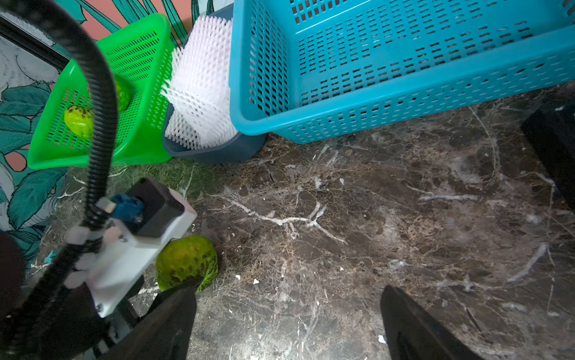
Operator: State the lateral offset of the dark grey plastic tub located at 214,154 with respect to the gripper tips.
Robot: 0.099 m left
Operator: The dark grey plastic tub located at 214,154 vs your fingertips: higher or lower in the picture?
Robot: higher
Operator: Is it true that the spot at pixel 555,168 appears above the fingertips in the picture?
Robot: yes
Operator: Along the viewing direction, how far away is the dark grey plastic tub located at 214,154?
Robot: roughly 0.280 m
